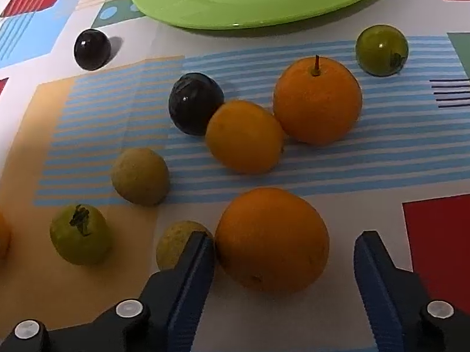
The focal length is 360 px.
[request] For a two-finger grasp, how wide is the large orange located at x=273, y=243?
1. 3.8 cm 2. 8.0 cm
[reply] 1
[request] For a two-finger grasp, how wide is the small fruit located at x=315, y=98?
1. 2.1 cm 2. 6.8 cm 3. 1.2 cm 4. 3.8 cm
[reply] 4
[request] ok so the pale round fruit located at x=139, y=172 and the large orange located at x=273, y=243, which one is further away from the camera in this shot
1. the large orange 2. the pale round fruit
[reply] 2
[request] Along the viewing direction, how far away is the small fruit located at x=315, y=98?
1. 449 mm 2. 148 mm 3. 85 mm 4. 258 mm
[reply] 2
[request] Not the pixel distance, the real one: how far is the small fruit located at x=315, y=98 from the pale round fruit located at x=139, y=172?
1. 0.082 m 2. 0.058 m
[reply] 1
